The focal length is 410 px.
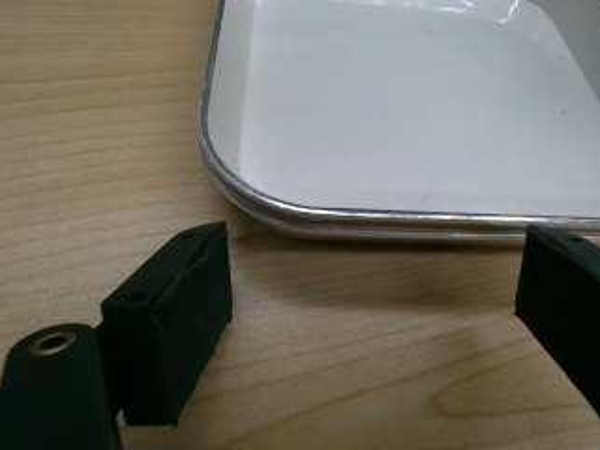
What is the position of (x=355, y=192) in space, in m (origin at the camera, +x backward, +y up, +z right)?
(-0.120, 0.010, 0.017)

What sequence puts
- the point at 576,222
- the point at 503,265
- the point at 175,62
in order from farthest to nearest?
the point at 175,62, the point at 503,265, the point at 576,222

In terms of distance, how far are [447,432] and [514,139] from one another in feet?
0.326

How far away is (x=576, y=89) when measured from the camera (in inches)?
6.10

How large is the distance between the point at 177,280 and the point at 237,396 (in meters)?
0.040

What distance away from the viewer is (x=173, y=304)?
67 mm

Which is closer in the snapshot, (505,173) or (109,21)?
(505,173)

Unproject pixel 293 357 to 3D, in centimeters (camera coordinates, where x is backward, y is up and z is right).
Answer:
(-10.0, -3.2, -0.1)

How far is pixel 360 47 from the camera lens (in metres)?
0.156

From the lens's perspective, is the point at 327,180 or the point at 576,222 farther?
the point at 327,180

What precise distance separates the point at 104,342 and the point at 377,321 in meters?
0.066

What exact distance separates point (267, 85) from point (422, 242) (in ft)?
0.243

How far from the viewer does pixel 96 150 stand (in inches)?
5.04

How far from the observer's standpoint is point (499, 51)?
164 mm

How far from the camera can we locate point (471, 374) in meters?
0.101

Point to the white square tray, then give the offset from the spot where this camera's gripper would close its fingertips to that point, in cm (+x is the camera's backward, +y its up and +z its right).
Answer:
[426, 113], offset (-2.8, 4.7, 2.5)

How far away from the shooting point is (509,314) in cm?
11.0

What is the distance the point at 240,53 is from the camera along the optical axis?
143 mm
